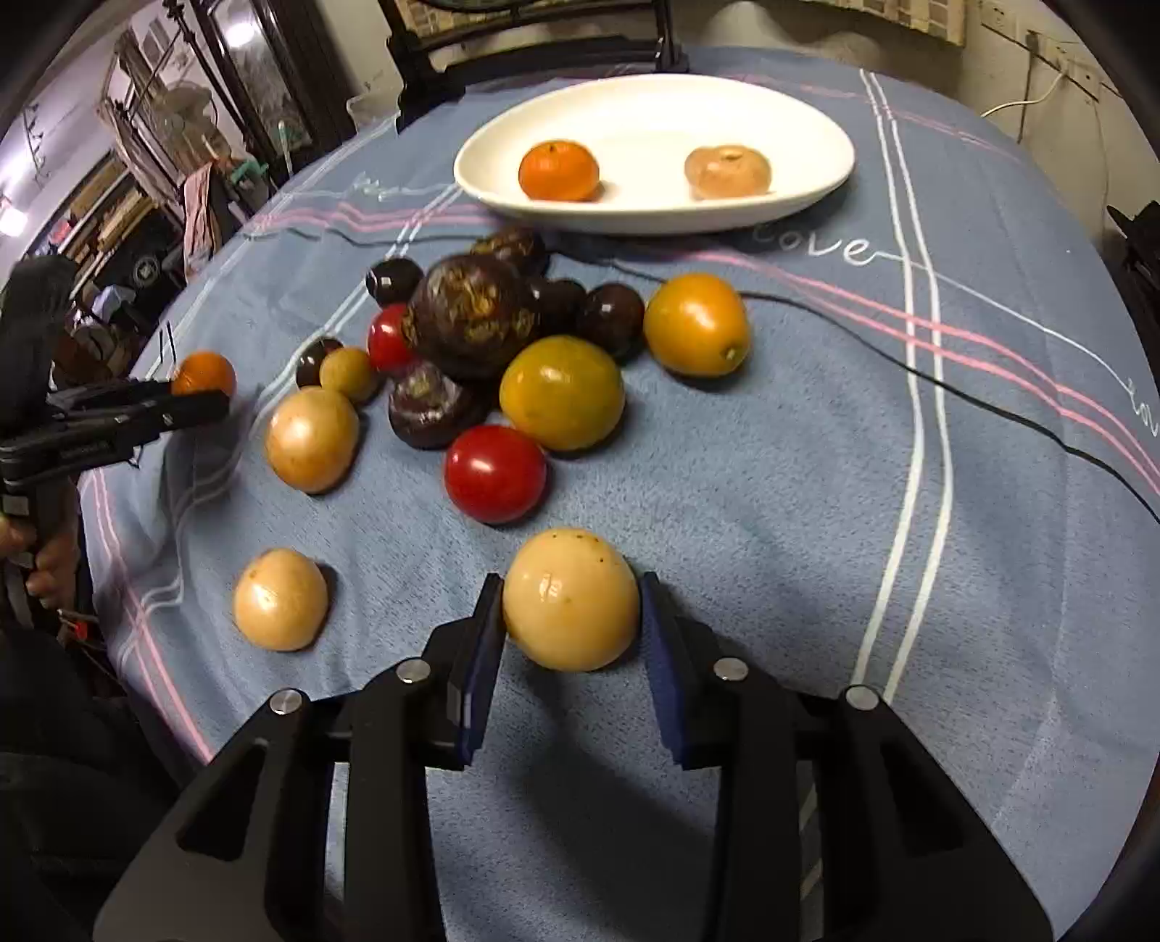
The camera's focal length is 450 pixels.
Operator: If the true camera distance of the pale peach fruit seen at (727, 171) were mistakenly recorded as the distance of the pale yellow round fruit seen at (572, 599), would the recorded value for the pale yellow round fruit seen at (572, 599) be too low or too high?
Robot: Too high
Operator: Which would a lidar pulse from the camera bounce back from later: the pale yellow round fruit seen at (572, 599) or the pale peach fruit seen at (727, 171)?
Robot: The pale peach fruit
